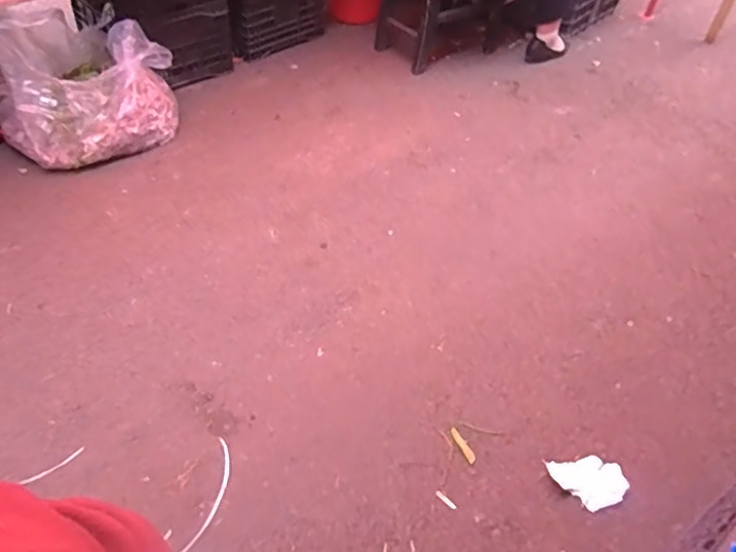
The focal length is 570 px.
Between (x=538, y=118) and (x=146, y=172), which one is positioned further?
(x=538, y=118)

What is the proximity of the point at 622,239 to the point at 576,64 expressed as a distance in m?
0.93

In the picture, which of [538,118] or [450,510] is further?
[538,118]

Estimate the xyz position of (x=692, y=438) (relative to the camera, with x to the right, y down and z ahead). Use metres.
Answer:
(0.603, 0.305, 1.190)

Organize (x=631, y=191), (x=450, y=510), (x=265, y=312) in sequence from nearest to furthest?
(x=450, y=510)
(x=265, y=312)
(x=631, y=191)

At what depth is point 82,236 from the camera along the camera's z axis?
4.730ft

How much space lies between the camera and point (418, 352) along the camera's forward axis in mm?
1289

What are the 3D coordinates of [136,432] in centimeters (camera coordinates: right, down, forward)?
(-45.8, 30.8, 109.6)

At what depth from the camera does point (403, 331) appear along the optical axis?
1321mm

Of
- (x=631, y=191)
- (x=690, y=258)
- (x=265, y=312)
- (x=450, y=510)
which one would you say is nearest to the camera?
(x=450, y=510)

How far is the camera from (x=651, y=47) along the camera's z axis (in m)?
2.34

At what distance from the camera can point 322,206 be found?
1.57 m

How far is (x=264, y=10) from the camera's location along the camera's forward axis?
2032 mm

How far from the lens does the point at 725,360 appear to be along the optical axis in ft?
4.39

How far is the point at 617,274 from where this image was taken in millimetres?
1471

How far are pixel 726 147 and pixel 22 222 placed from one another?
2.14 m

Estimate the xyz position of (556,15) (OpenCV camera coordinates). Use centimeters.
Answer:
(69.6, -97.8, 221.8)

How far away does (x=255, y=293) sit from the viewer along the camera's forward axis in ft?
4.45

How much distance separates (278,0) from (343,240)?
1.11m

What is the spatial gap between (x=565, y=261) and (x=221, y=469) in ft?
3.10

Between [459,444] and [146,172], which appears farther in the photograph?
[146,172]

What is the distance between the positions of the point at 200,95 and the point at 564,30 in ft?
4.69

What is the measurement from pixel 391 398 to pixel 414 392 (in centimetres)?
5.0
